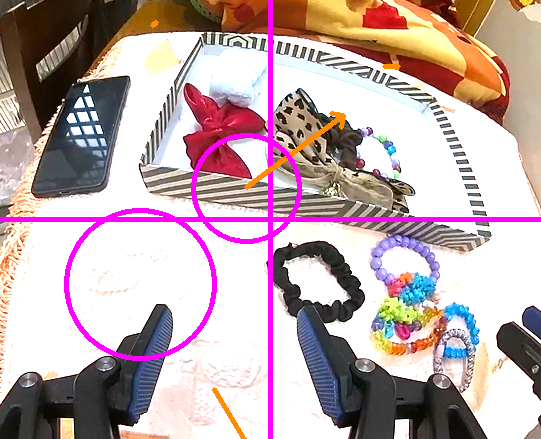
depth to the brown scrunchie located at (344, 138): 233mm
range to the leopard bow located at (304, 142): 210mm
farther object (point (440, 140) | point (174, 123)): point (440, 140)
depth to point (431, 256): 227mm
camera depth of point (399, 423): 154mm
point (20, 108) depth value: 250mm
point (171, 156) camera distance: 215mm
